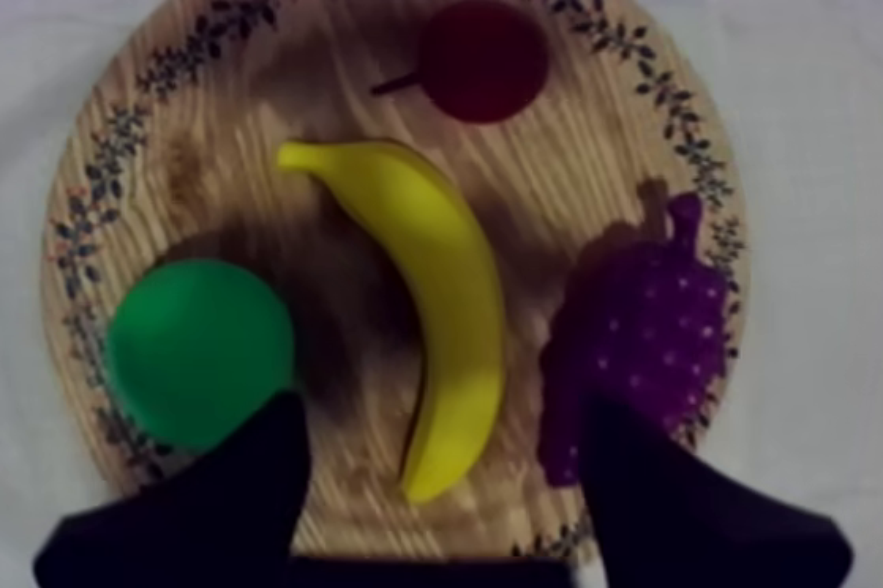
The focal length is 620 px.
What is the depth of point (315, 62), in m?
0.214
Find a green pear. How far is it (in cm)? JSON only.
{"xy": [198, 348], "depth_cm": 17.4}
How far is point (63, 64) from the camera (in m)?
0.185
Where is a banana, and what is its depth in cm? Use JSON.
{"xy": [428, 301], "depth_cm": 21.1}
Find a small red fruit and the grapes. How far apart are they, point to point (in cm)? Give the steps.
Small red fruit: pixel (476, 59), depth ≈ 20.1 cm
Grapes: pixel (651, 340), depth ≈ 22.0 cm
Offset in the image plane ≈ 11.7 cm
Depth offset = 22.0 - 20.1 = 1.9 cm
Distance = sqrt(offset in the image plane^2 + depth offset^2) = sqrt(11.7^2 + 1.9^2) = 11.9 cm
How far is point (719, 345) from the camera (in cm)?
23.0
